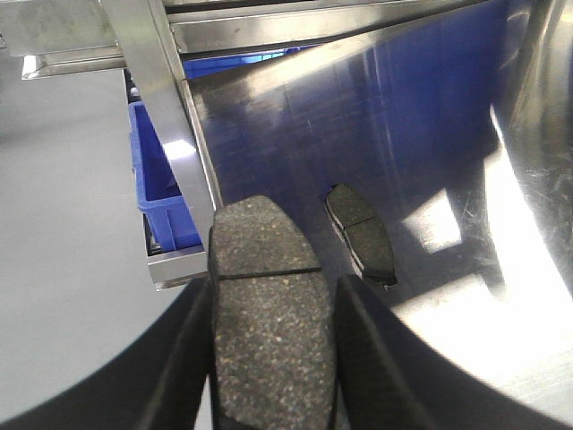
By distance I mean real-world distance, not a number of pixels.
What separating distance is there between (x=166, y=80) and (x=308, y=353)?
52.8cm

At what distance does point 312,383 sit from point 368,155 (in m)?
0.370

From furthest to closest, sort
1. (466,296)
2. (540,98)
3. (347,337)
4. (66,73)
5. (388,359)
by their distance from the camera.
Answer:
(66,73), (540,98), (466,296), (347,337), (388,359)

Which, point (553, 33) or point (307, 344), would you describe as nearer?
point (307, 344)

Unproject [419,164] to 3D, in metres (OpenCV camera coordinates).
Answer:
(0.139, -0.031, 0.428)

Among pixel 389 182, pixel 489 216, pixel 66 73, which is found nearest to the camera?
pixel 489 216

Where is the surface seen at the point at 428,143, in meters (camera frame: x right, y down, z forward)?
(0.154, -0.053, 0.446)

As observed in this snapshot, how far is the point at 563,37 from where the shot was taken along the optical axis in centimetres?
52.9

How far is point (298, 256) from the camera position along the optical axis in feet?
0.405

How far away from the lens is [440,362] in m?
0.079

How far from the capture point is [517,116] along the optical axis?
450mm

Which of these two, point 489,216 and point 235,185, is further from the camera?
point 235,185

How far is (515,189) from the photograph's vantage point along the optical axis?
389 mm

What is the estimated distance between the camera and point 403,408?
66mm

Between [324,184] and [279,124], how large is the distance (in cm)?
10.7

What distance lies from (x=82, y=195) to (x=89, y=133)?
0.352 m

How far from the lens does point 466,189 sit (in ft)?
1.311

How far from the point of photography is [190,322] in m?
0.096

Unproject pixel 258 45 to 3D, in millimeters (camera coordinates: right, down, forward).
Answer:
(-23, -201, 589)

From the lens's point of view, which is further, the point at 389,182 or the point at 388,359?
the point at 389,182

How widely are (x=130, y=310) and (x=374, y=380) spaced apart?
122.6 centimetres

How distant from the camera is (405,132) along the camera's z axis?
0.463 metres

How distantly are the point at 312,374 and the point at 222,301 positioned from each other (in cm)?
2.7
